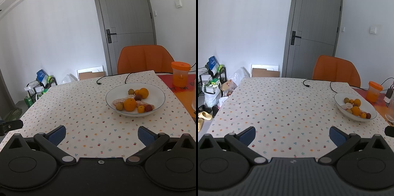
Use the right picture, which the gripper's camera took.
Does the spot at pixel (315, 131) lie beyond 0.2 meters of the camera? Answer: yep
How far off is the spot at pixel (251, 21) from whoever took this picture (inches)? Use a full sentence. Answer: From the viewpoint of this photo, the spot at pixel (251, 21) is 52.9 inches away.
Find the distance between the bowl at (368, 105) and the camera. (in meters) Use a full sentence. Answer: From where the picture was taken, the bowl at (368, 105) is about 0.452 meters away.
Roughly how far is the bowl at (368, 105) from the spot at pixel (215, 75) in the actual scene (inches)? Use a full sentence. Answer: The bowl at (368, 105) and the spot at pixel (215, 75) sit about 76.2 inches from each other.
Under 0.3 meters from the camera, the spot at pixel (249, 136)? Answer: yep
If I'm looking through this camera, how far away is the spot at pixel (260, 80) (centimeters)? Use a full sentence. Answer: The spot at pixel (260, 80) has a depth from the camera of 59.6 centimeters.
